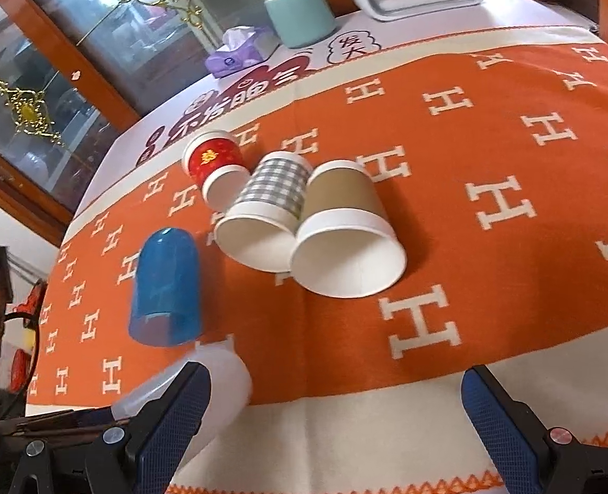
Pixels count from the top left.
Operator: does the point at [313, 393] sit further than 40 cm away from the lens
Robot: No.
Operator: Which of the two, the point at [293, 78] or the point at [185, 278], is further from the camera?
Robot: The point at [293, 78] is the farther one.
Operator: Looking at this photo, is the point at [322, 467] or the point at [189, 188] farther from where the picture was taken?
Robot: The point at [189, 188] is deeper.
